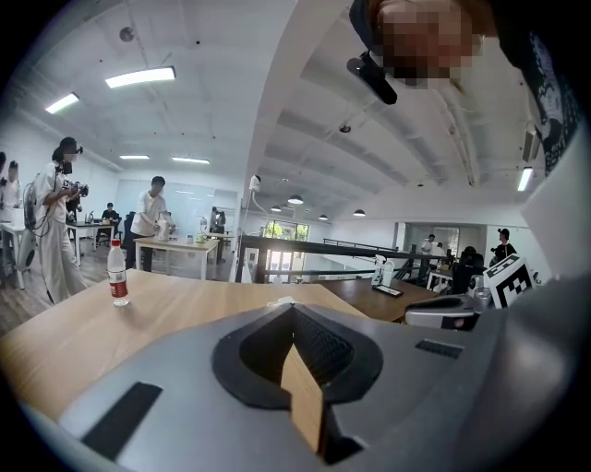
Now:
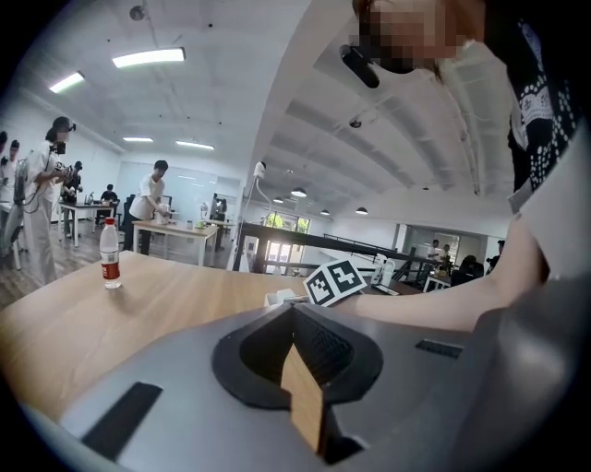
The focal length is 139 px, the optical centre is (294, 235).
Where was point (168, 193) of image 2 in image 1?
[167, 208]
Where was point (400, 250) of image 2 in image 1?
[401, 248]
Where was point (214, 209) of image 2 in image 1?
[213, 222]
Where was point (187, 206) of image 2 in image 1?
[187, 220]
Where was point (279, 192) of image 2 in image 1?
[276, 200]
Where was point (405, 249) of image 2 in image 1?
[406, 247]
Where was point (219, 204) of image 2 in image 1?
[218, 216]
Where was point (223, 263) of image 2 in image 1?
[225, 275]
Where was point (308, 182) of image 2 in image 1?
[304, 188]
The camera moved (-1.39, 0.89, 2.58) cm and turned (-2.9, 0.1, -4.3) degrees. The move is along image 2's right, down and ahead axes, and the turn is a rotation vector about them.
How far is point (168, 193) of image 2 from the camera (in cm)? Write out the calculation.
Same point in image 1: (167, 208)
Lens distortion: too large to triangulate
Depth by eye ≈ 365.2 cm
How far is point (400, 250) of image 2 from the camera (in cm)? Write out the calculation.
Same point in image 1: (401, 248)
Lens distortion: too large to triangulate
Depth by eye ≈ 472.8 cm
